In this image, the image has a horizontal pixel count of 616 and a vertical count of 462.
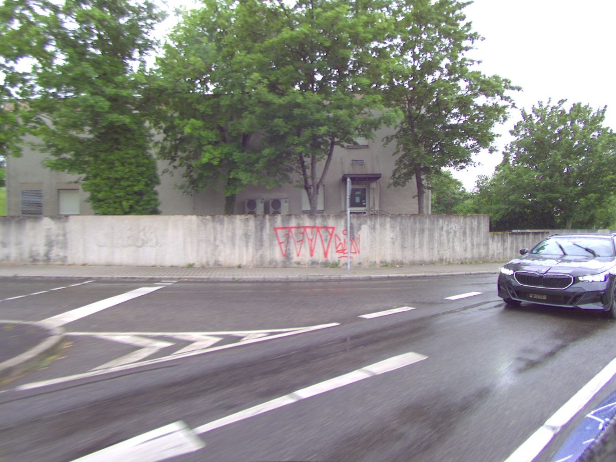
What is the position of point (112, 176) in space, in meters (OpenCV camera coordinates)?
(-7.43, -1.97, 14.17)

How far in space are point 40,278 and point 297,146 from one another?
29.6ft

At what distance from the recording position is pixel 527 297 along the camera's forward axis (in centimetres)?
736

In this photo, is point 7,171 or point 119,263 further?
point 7,171

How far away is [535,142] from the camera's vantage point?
34.7 m

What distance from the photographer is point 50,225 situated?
13282 millimetres

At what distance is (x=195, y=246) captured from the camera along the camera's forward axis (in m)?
13.8

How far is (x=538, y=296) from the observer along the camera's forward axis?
23.9 feet

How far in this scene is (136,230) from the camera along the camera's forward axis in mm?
13552

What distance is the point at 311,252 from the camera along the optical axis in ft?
47.4

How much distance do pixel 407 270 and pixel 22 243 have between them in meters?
13.9

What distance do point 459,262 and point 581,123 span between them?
85.5 ft

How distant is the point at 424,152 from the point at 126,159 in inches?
508

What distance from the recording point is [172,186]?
2229cm

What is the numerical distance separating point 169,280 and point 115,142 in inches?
253

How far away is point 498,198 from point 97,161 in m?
39.6

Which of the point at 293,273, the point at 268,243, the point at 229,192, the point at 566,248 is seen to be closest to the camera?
the point at 566,248

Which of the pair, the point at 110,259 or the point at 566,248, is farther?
the point at 110,259

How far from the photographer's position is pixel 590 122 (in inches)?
1221

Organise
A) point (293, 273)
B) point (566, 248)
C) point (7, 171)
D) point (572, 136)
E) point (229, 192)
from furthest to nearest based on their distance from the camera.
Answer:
point (572, 136) > point (7, 171) > point (229, 192) > point (293, 273) > point (566, 248)

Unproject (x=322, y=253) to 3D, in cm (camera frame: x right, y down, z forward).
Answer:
(52, 82, 1456)

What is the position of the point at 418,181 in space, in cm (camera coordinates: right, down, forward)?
(544, -234, 1913)

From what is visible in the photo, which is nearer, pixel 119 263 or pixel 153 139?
pixel 119 263
